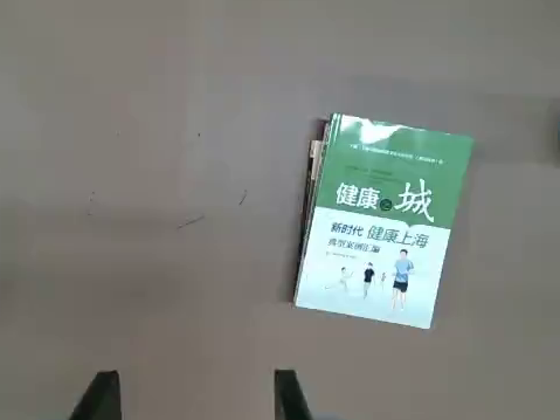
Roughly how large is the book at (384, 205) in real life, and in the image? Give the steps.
Actual span ≈ 24.0 cm
Opposite edges: (364, 317), (399, 125)
Span in the image = √((399 - 364)² + (317 - 125)²) = 195 px
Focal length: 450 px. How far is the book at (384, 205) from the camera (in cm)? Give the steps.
Depth = focal length × actual span / span in the image = 450 × 24.0 / 195 = 55.4 cm
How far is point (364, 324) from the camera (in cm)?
61.0
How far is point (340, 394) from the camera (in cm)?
62.2
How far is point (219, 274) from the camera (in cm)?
59.9
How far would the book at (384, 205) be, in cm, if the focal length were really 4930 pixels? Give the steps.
Depth = focal length × actual span / span in the image = 4930 × 24.0 / 195 = 606.8 cm
